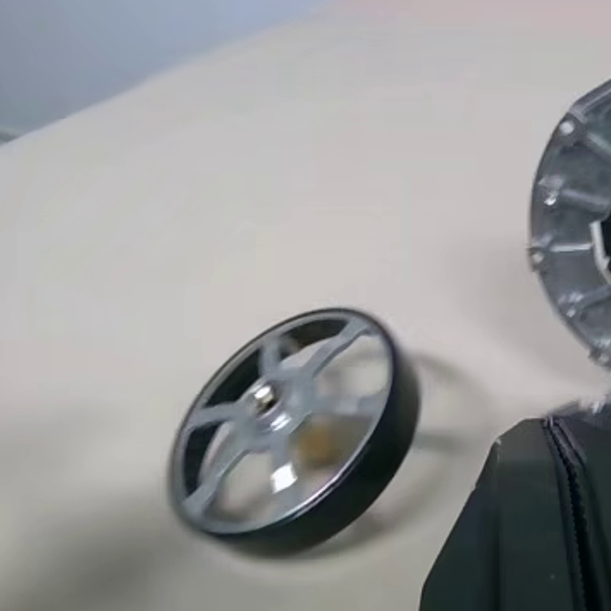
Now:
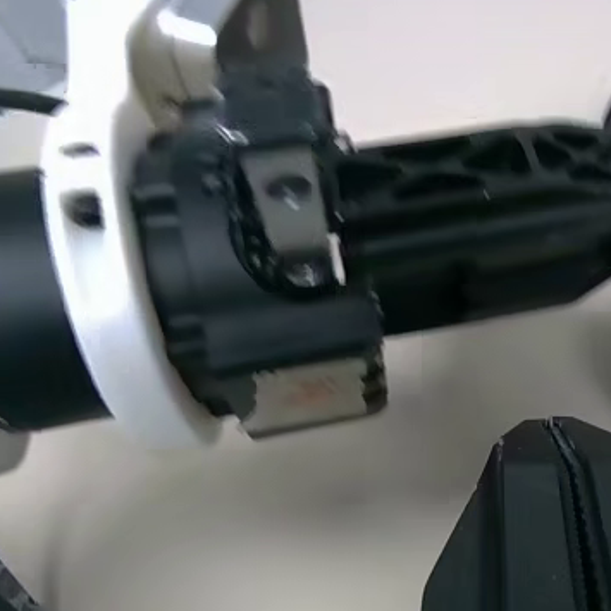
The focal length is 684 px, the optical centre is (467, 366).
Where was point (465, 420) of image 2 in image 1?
[320, 563]
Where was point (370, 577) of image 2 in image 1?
out of view
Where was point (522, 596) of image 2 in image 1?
on the gripper
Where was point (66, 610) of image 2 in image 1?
out of view
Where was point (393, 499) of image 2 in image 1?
out of view
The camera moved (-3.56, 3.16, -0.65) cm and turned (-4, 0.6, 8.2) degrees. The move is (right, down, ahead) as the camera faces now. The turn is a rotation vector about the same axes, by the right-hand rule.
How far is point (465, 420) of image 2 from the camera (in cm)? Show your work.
In image 1: (320, 563)
Lens distortion: small
Without the rotation = (320, 563) rotated by (4, -0.6, -8.2) degrees = (341, 532)
Shift in x = 341 - 465 = -124 px
Pixels from centre = 341 - 467 = -126 px
Depth = (focal length × move right - pixels from centre × move ahead) / shift = (684 × (-3.56) - (-126) × (-0.65)) / (-124) = (-2435.04 - 81.9) / (-124) = -2516.94 / (-124) = 20.3 cm
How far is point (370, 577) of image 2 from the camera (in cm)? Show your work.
In image 1: out of view, so can't triangulate
Depth by eye ≈ 17.6 cm
